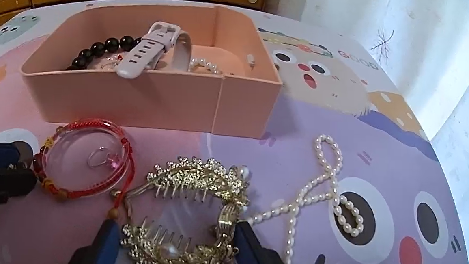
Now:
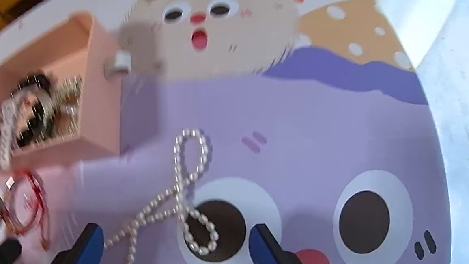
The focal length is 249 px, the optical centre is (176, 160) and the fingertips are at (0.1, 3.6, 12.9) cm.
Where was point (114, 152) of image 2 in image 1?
[259, 133]
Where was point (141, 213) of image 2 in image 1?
[301, 192]
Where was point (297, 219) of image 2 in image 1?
[398, 213]
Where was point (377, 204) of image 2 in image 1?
[430, 213]
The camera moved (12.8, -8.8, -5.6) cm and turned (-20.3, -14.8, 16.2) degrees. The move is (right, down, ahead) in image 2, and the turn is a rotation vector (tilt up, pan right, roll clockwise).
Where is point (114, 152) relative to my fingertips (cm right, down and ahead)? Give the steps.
Match in image 1: (259, 133)
Lens distortion: small
Without the rotation = (259, 133) rotated by (20.3, 14.8, -16.2) degrees = (328, -16)
Parallax in x = 328 - 114 = 214 px
Pixels from centre = 328 - 176 = 152 px
Depth = (focal length × move right - pixels from centre × move ahead) / parallax = (249 × 12.8 - 152 × (-5.6)) / 214 = (3187.2 - (-851.2)) / 214 = 4038.4 / 214 = 18.9 cm
Right of the camera = (x - centre x) × depth / focal length = (114 - 176) × 18.9 / 249 = -4.7 cm
Down from the camera = (y - centre y) × depth / focal length = (152 - 160) × 18.9 / 249 = -0.6 cm
From the fingertips = (right, down, depth) - fingertips = (-4.7, -0.6, 18.9) - (0.1, 3.6, 12.9) = (-4.8, -4.2, 6.0) cm
Between the fingers? no
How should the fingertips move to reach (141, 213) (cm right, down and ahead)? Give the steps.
Match in image 1: (301, 192)
Lens distortion: large, but it mostly cancels out here
Without the rotation = (301, 192) rotated by (20.3, 14.8, -16.2) degrees = (396, 44)
Parallax in x = 396 - 141 = 255 px
Pixels from centre = 396 - 176 = 220 px
Depth = (focal length × move right - pixels from centre × move ahead) / parallax = (249 × 12.8 - 220 × (-5.6)) / 255 = (3187.2 - (-1232)) / 255 = 4419.2 / 255 = 17.3 cm
Right of the camera = (x - centre x) × depth / focal length = (141 - 176) × 17.3 / 249 = -2.4 cm
Down from the camera = (y - centre y) × depth / focal length = (213 - 160) × 17.3 / 249 = 3.7 cm
From the fingertips = (right, down, depth) - fingertips = (-2.4, 3.7, 17.3) - (0.1, 3.6, 12.9) = (-2.5, 0.1, 4.4) cm
Between the fingers? no
